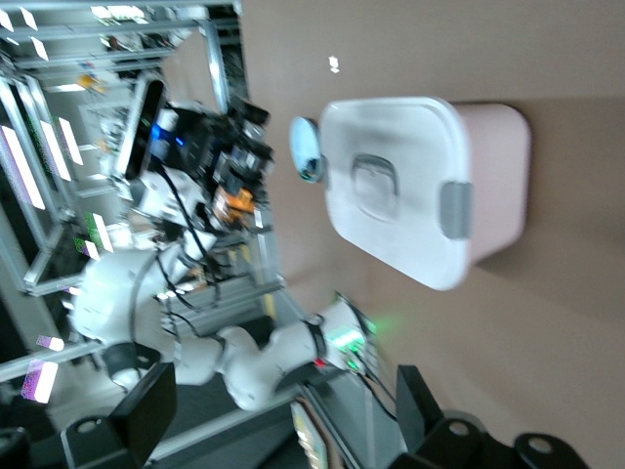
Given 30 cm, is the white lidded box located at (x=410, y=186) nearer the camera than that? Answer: No.
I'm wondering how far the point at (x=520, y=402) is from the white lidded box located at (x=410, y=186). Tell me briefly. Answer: 41 cm or so.
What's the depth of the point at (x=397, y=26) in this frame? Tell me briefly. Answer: 64 cm, roughly.
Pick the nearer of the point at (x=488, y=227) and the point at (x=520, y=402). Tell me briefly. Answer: The point at (x=488, y=227) is nearer the lens.
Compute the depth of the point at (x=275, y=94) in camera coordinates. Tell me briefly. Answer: Maybe 123 cm.
